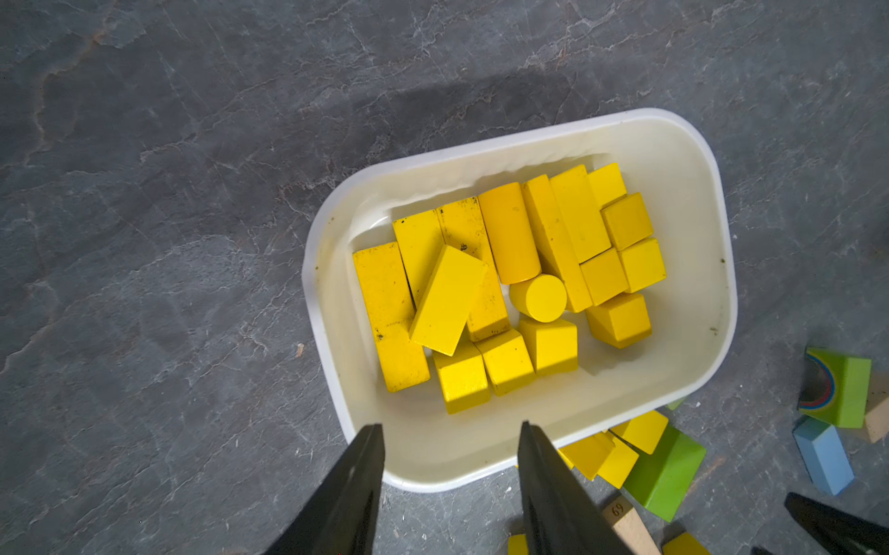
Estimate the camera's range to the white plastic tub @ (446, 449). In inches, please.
The depth is 7.1 in.
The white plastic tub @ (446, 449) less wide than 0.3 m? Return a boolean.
true
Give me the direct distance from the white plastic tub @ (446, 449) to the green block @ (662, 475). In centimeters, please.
approx 17.8 cm
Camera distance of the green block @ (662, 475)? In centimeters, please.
Roughly 23.4 cm.
